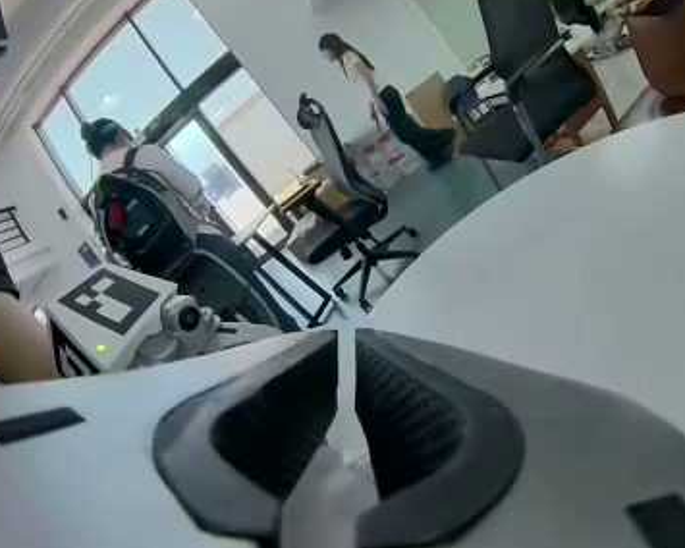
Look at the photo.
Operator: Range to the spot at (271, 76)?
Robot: 3.09m
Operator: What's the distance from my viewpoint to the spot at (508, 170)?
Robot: 1.66m
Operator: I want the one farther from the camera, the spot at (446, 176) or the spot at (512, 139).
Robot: The spot at (446, 176)
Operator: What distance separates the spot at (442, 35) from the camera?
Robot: 2.91m
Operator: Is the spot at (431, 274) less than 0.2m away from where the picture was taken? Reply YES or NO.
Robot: NO
